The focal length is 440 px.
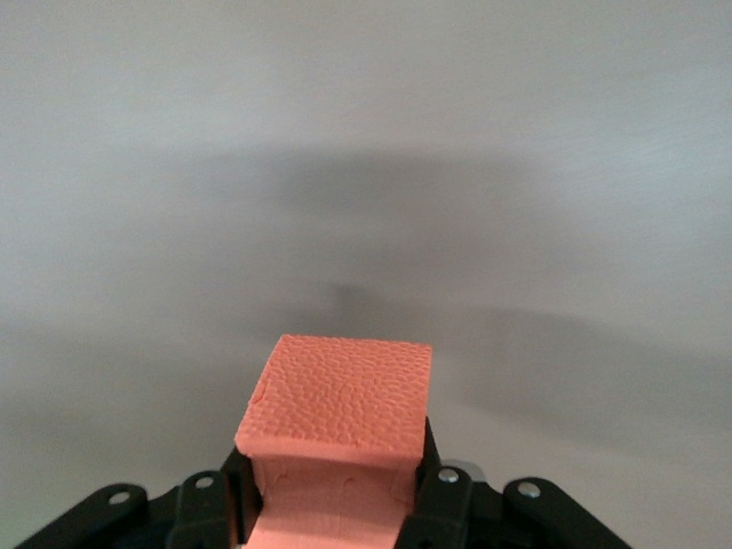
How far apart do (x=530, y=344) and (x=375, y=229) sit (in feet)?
0.381

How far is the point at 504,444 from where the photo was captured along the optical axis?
0.282 m

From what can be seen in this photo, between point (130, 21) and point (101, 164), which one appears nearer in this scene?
point (130, 21)

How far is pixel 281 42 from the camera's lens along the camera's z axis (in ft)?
0.877

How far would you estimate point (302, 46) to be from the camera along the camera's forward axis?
0.866 ft

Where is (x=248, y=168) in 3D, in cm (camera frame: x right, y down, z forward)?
(-7.9, -7.1, 29.2)

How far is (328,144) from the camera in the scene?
27.3 centimetres

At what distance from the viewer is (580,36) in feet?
0.727

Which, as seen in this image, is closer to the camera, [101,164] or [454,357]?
[454,357]

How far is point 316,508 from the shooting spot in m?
0.133

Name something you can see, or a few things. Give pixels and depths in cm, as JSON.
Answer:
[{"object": "orange block", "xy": [337, 413], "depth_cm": 13.3}]

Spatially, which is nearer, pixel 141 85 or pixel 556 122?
pixel 556 122

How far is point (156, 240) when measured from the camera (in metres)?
0.328

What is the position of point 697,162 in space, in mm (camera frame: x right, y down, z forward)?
(164, -57, 219)

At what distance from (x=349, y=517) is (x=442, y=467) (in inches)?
1.43

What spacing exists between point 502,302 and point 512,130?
0.320 feet

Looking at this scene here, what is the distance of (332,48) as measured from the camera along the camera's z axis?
259 mm

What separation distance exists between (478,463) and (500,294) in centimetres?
11.6
